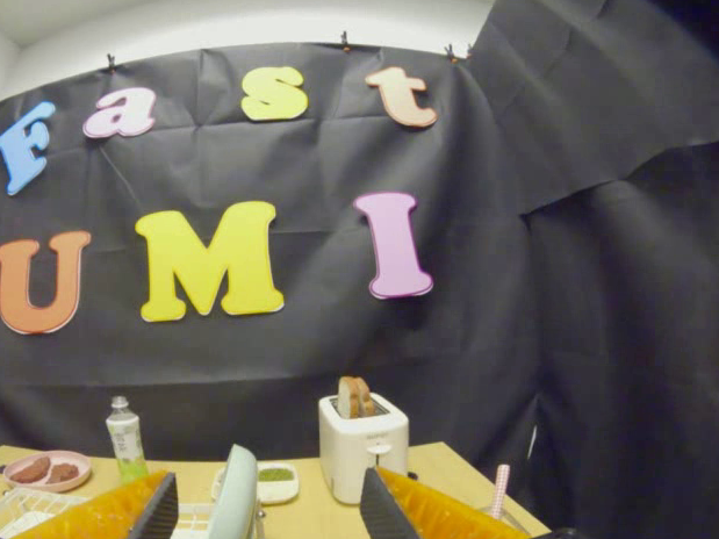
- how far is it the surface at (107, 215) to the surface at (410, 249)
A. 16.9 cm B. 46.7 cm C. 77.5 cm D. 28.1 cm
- C.
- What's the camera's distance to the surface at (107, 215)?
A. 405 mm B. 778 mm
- B.
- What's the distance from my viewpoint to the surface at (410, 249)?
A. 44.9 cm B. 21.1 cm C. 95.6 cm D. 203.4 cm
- C.
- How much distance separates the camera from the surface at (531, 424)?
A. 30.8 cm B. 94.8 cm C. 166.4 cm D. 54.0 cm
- B.
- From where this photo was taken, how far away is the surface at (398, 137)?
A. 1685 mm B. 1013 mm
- B.
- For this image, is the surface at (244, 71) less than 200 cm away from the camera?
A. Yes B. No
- A.
